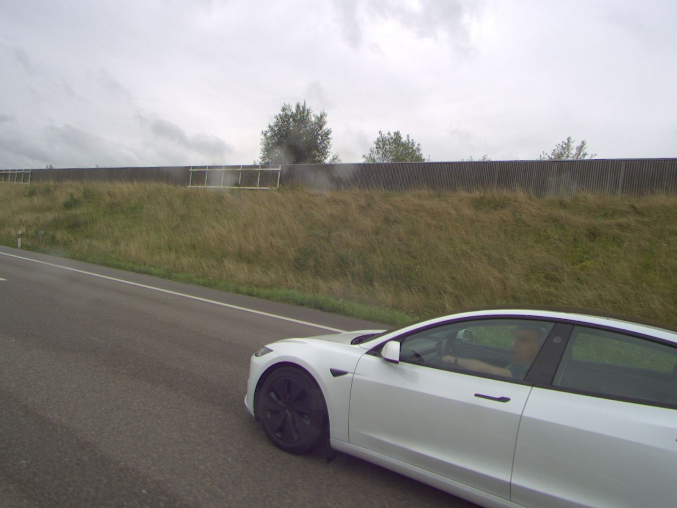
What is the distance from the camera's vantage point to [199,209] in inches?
1233

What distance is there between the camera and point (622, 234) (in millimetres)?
17481

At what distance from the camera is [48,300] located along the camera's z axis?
8893 mm

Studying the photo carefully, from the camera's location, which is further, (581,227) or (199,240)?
(199,240)

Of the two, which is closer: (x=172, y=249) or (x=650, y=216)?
(x=650, y=216)

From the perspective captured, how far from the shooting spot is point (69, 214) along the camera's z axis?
38312mm

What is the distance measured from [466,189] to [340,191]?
28.7ft

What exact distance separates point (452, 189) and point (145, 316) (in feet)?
66.9

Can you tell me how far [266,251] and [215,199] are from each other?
11.5 m

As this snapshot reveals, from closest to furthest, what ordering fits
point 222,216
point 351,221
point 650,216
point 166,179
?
point 650,216 → point 351,221 → point 222,216 → point 166,179

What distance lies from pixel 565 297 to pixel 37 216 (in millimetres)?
42862

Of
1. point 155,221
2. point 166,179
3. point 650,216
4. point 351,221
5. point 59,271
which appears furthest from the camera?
point 166,179

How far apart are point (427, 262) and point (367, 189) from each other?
27.4 feet

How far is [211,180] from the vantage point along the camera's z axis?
36.4 m

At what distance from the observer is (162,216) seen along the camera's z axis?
31656mm

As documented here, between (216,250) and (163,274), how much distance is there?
448 centimetres

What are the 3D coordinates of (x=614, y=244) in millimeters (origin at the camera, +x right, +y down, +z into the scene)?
(11423, -360, 17244)

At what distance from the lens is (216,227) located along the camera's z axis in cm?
2673

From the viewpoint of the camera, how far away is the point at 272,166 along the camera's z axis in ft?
108

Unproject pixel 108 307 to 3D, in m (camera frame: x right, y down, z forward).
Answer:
(-4.94, 1.12, 8.95)

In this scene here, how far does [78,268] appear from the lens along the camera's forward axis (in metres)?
18.1

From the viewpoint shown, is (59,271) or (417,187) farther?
(417,187)

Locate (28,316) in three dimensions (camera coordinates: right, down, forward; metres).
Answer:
(-5.29, 1.03, 7.13)
